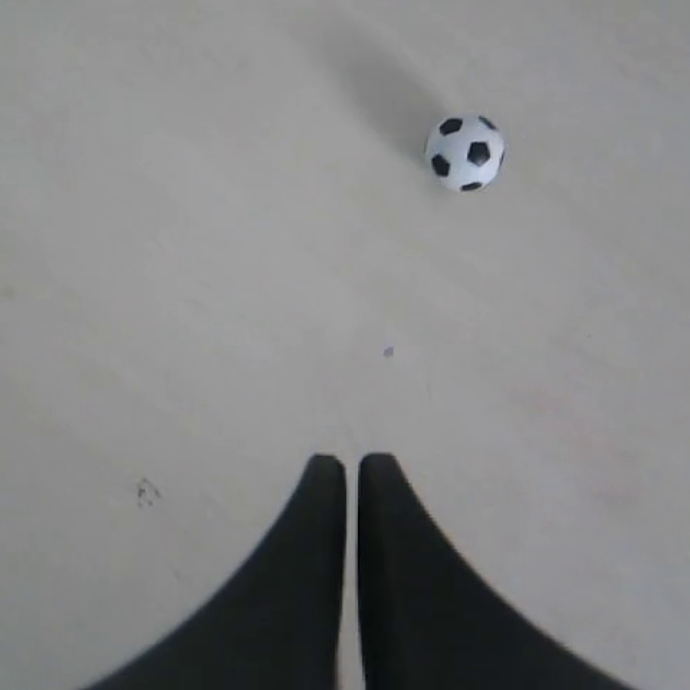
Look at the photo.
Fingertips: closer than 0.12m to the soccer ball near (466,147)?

No.

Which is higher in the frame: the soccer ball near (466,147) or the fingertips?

The soccer ball near (466,147).

